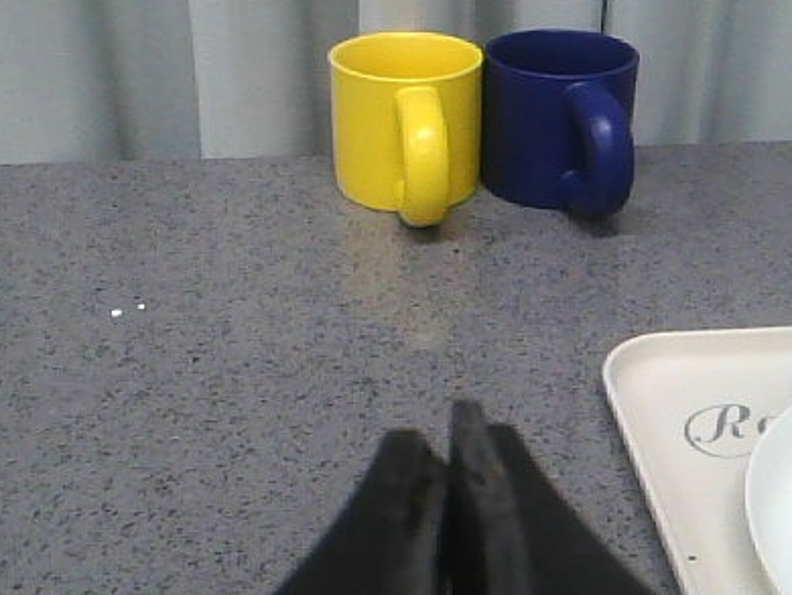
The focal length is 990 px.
Would pushing the yellow mug at pixel (405, 88) to the right, as seen from the camera, move it toward the blue mug at pixel (557, 86)?
Answer: yes
Would a coin placed midway between the yellow mug at pixel (405, 88) and the blue mug at pixel (557, 86) be on the right of the blue mug at pixel (557, 86) in the photo?
Answer: no
